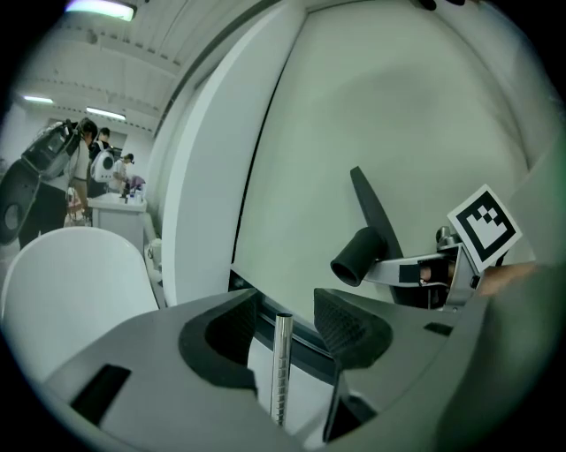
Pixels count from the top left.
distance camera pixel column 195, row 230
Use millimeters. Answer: I'd estimate 338mm.
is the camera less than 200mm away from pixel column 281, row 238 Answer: No
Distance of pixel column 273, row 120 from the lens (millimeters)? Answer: About 399mm from the camera.
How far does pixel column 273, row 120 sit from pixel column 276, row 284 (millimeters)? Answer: My estimate is 548mm.
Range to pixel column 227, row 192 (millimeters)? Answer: Somewhere near 398mm.
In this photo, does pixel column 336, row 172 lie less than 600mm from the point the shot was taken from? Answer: Yes
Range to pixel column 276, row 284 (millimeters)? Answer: Maybe 375mm.
